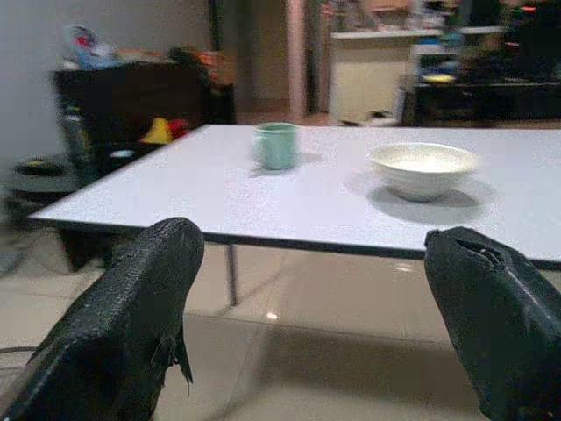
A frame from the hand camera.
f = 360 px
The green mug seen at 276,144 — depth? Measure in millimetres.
635 mm
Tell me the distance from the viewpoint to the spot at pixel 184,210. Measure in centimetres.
51.9 cm
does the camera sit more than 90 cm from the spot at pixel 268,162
no
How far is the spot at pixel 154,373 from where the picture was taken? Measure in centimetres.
7.0 cm
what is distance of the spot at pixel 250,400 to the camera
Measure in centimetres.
88.5 cm
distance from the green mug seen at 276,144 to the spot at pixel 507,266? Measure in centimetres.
58.2 cm
